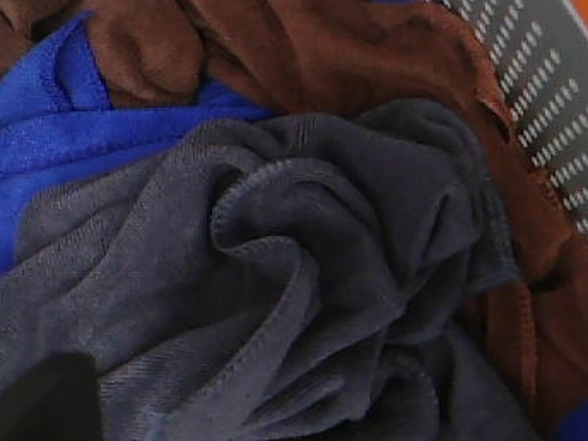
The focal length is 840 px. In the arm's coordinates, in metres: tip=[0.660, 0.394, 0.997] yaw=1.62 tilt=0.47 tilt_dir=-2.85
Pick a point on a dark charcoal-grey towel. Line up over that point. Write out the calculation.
Dark charcoal-grey towel: pixel (298, 311)
Spot straight below the gripper: (392, 326)
Offset right in the picture ≈ -0.029 m
Offset up in the picture ≈ 0.006 m
Picture right, in the arm's axes = (cos(yaw), sin(yaw)) = (cos(1.62), sin(1.62)) = (-0.049, 0.999)
Picture up, in the arm's axes = (-sin(yaw), cos(yaw)) = (-0.999, -0.049)
Move = offset right * picture right + offset up * picture up = -0.029 * (-0.049, 0.999) + 0.006 * (-0.999, -0.049) = (-0.005, -0.029) m
Goal = tip + move = (0.660, 0.394) + (-0.005, -0.029) = (0.655, 0.365) m
Distance to move = sqrt((-0.005)^2 + (-0.029)^2) = 0.029 m
Lined up already (within 0.02 m)? 0.029 >= 0.02, so no
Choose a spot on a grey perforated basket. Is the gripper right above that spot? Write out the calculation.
Grey perforated basket: pixel (518, 40)
Spot straight below the gripper: (392, 326)
Offset right in the picture ≈ 0.041 m
Offset up in the picture ≈ 0.095 m
Picture right, in the arm's axes = (cos(yaw), sin(yaw)) = (cos(1.62), sin(1.62)) = (-0.049, 0.999)
Picture up, in the arm's axes = (-sin(yaw), cos(yaw)) = (-0.999, -0.049)
Move = offset right * picture right + offset up * picture up = 0.041 * (-0.049, 0.999) + 0.095 * (-0.999, -0.049) = (-0.097, 0.036) m
Goal = tip + move = (0.660, 0.394) + (-0.097, 0.036) = (0.563, 0.430) m
Distance to move = sqrt((-0.097)^2 + 0.036^2) = 0.103 m
Lined up (within 0.02 m)? 0.103 >= 0.02, so no
